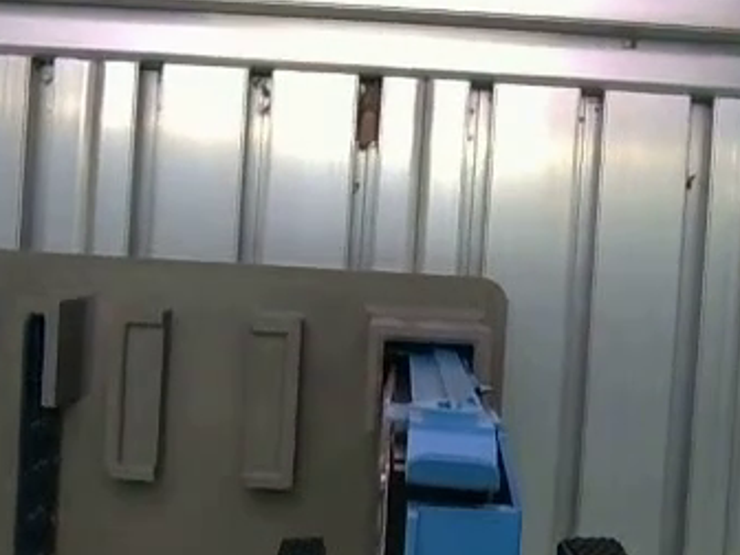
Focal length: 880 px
How distant is point (x=686, y=338) from point (x=23, y=25), in cm? Number only. 26.7
i need the depth for point (x=344, y=95)
Measure in cm. Number only. 31.3
Depth of point (x=245, y=86) from the viewer, in cm? Number only. 31.5
how far between point (x=344, y=95) and point (x=274, y=64)
Measure in cm. Number only. 2.8
